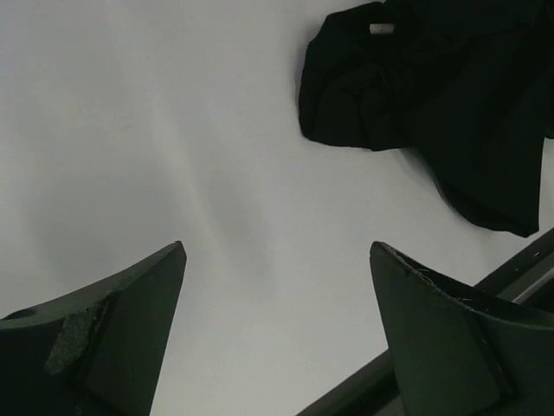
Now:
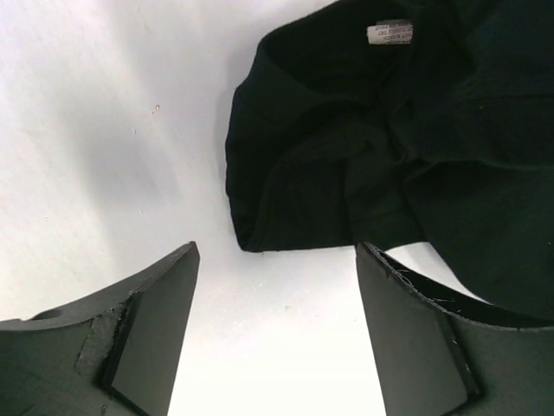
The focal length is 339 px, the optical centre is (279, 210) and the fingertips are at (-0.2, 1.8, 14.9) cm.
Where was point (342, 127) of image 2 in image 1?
[363, 65]
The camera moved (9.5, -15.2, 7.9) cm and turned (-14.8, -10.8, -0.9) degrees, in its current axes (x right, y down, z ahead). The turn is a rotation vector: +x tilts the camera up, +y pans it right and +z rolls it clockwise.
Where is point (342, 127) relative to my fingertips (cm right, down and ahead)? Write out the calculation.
Match in image 1: (363, 65)
Lens distortion: small
Without the rotation = (363, 65) rotated by (14.8, 10.8, 0.9) degrees = (461, -70)
Shift in y = -70 − 127 = -197 px
Pixels from centre = -70 − 210 = -280 px
Depth = (focal length × move down − pixels from centre × move ahead) ÷ shift = (339 × (-15.2) − (-280) × 7.9) ÷ (-197) = (-5152.8 − (-2212)) ÷ (-197) = -2940.8 ÷ (-197) = 14.9 cm
Right of the camera = (x − centre x) × depth ÷ focal length = (342 − 279) × 14.9 ÷ 339 = 2.8 cm
Down from the camera = (y − centre y) × depth ÷ focal length = (127 − 210) × 14.9 ÷ 339 = -3.6 cm
From the fingertips = (right, down, depth) − fingertips = (2.8, -3.6, 14.9) − (-0.2, 1.8, 14.9) = (3.0, -5.4, 0.0) cm
Is that point where the fingertips would close? no
